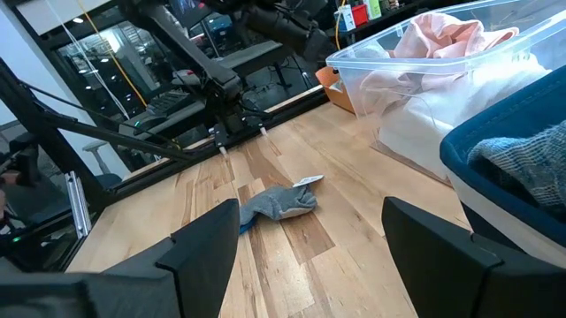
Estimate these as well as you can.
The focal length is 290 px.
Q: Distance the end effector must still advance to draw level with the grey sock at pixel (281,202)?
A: 255 millimetres
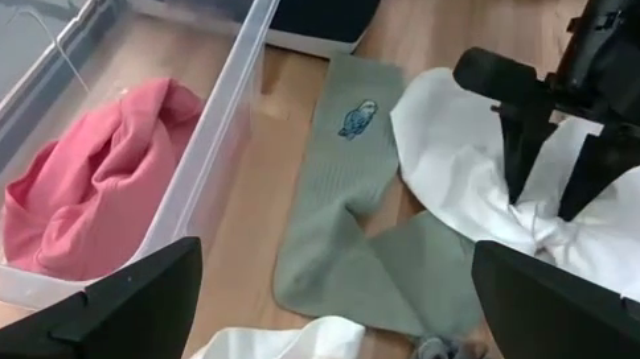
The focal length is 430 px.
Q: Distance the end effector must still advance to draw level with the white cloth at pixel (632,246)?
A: 195 millimetres
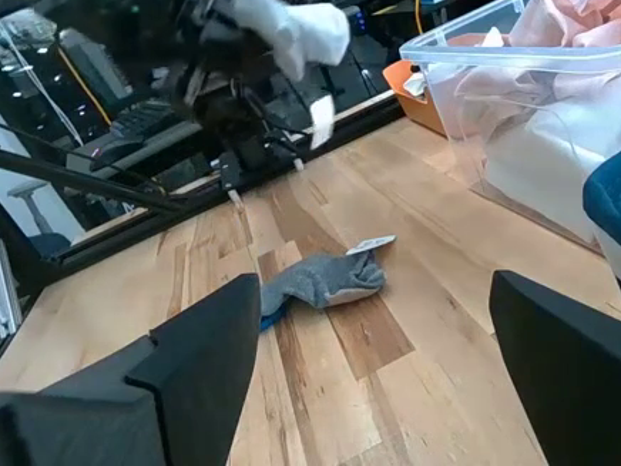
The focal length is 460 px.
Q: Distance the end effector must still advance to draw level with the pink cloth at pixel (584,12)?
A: 286 millimetres
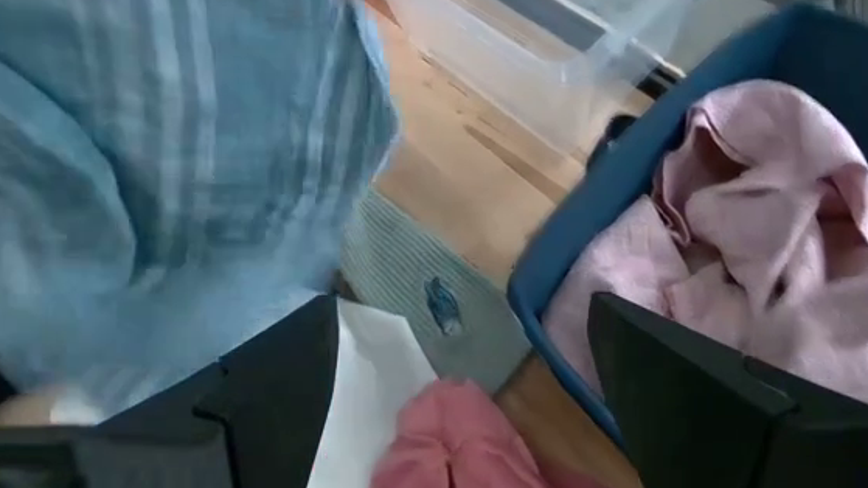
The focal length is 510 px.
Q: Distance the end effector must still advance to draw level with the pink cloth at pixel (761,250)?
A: 153 millimetres
